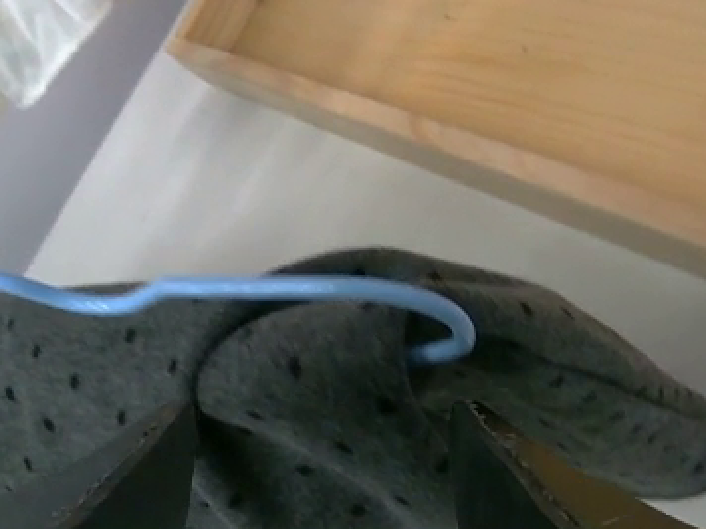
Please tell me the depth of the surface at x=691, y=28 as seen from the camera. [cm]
around 45.0 cm
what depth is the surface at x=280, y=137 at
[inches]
around 23.9 in
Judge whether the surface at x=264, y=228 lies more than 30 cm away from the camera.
yes
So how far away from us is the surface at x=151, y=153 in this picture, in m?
around 0.698 m
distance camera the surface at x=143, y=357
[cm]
around 18.2 cm
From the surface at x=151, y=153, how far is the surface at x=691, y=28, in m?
around 0.438 m
